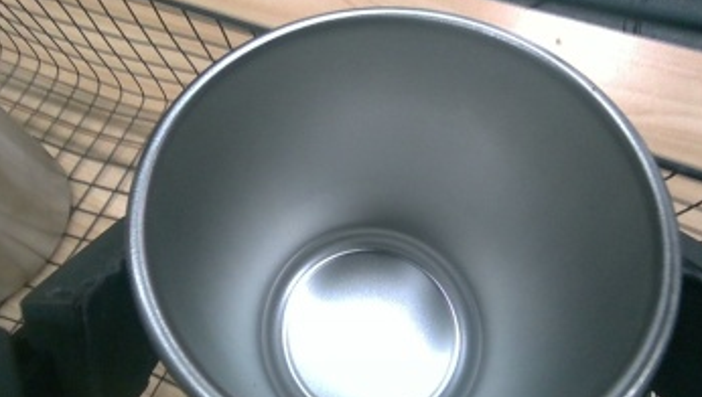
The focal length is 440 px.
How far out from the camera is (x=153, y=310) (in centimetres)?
5.8

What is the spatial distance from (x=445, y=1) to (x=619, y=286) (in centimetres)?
22.8

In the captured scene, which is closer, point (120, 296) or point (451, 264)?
point (120, 296)

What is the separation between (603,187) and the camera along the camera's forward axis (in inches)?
3.05

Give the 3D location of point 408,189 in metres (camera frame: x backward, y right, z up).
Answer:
(-0.107, 0.014, 0.002)

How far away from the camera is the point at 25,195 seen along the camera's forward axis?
16.6cm

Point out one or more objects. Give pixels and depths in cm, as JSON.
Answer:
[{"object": "steel cup", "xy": [402, 227], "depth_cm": 11.7}]

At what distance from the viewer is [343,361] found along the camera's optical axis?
0.11 meters

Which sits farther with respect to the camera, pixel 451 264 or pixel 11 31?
pixel 11 31

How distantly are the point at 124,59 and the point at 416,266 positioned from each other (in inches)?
8.01

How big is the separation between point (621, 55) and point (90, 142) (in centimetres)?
27.9

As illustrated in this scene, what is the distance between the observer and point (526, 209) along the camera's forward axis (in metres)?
0.09

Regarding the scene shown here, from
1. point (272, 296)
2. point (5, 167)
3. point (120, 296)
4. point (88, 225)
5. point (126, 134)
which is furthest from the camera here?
point (126, 134)

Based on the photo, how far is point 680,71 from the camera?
233 mm

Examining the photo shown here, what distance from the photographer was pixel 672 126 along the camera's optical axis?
217 mm

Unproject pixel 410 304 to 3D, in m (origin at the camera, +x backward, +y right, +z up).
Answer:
(-0.116, 0.016, -0.028)

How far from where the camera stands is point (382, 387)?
0.10m

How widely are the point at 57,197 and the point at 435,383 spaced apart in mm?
172
